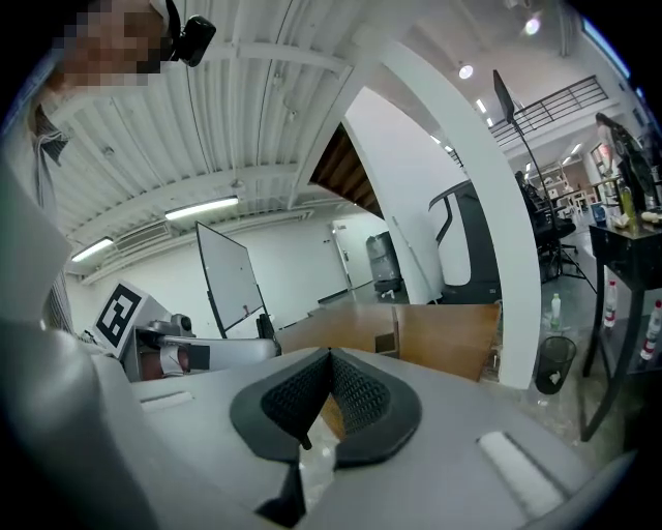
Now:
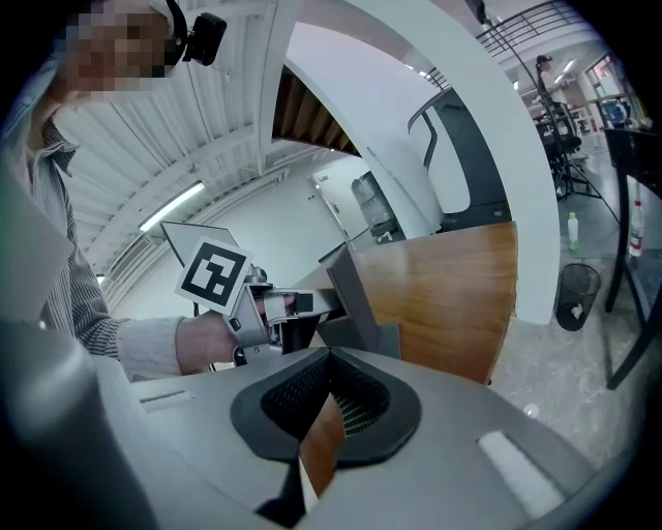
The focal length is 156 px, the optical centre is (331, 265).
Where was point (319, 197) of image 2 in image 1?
[333, 242]
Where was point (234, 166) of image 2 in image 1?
[268, 193]
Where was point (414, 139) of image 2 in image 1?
[432, 215]
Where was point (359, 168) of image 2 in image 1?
[377, 227]
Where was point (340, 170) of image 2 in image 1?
[358, 224]
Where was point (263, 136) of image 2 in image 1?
[303, 176]
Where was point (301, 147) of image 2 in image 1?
[331, 195]
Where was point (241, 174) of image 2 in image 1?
[271, 202]
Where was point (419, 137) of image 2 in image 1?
[437, 215]
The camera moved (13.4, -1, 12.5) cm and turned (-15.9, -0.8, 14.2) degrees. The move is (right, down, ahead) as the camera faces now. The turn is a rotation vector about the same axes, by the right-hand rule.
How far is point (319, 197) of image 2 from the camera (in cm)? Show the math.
In image 1: (333, 242)
Lens distortion: small
Without the rotation = (333, 242) rotated by (15.9, 0.8, -14.2) degrees = (324, 195)
Shift in x = 324 - 319 = 5 px, too small to triangulate
Depth by eye: about 383.9 cm
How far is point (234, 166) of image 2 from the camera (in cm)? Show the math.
In image 1: (268, 193)
Lens distortion: too large to triangulate
Depth by eye: about 233.4 cm
